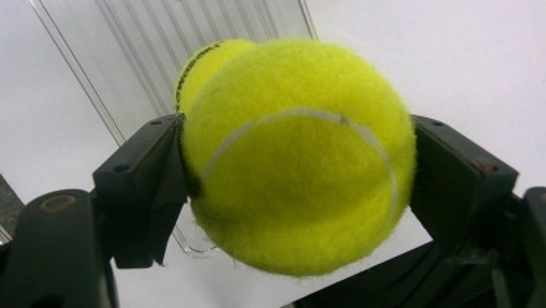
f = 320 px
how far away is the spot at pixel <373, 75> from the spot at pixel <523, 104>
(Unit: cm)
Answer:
23.8 centimeters
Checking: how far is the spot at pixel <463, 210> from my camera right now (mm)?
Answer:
77 millimeters
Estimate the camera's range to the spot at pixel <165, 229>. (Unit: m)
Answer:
0.088 meters
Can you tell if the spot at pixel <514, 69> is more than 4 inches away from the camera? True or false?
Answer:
True
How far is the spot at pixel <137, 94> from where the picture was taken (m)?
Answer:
0.202 meters
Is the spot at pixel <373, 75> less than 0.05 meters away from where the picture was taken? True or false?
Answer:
False
